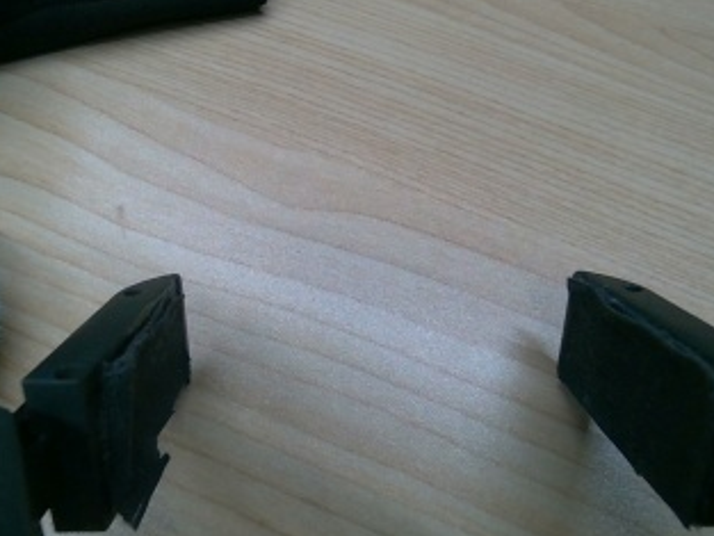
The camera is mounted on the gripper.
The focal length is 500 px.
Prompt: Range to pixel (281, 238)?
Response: roughly 12.1 cm

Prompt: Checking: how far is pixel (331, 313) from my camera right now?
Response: roughly 11.1 cm

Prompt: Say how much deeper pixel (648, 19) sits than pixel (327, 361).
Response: roughly 6.3 cm

